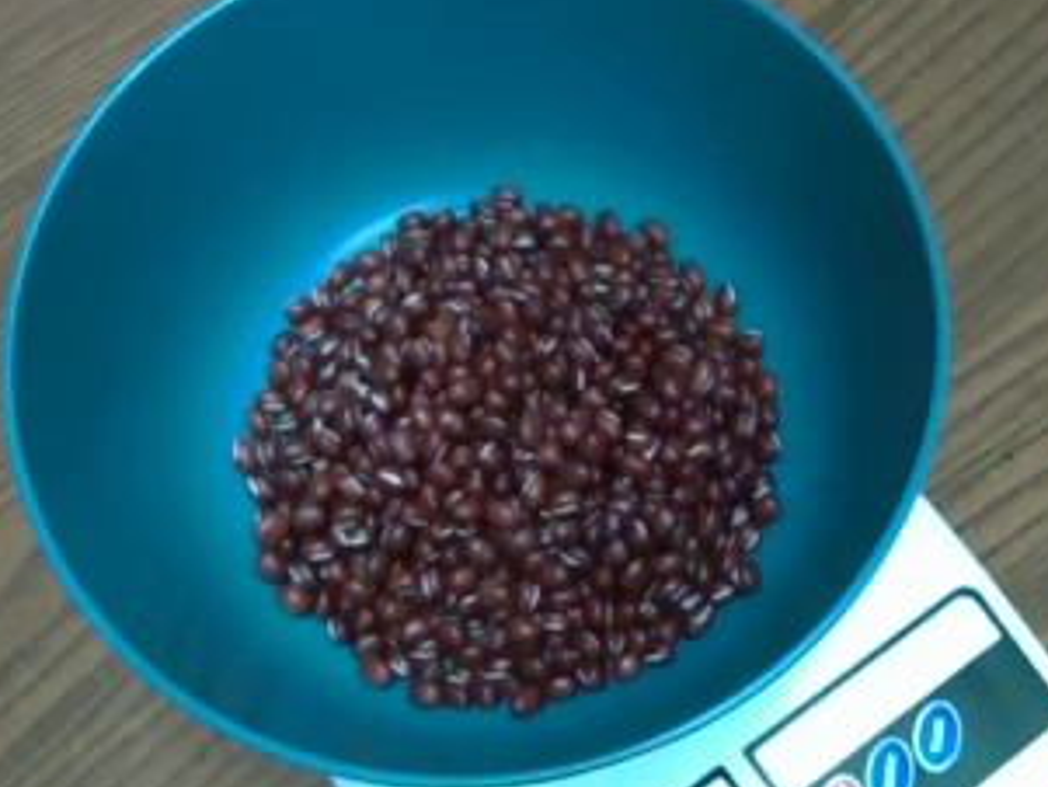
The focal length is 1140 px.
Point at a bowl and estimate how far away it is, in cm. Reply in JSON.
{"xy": [447, 60], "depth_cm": 24.3}
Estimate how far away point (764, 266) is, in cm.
25.5
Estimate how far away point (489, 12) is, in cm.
23.5
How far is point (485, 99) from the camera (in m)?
0.251
